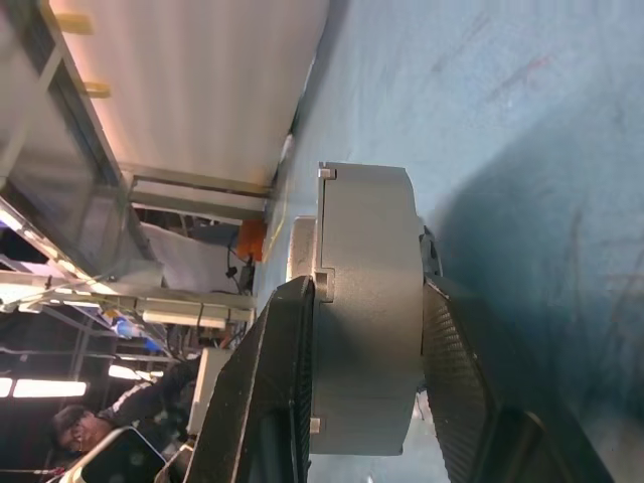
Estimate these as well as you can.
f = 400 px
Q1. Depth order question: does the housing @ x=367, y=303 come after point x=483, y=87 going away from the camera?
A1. No

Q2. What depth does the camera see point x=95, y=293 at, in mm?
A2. It's roughly 960 mm from the lens.

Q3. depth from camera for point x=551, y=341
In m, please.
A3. It's roughly 0.102 m from the lens.

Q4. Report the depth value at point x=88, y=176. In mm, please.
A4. I'd estimate 896 mm.

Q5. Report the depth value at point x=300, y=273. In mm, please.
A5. Estimated at 105 mm.

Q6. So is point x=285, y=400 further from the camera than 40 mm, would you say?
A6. Yes

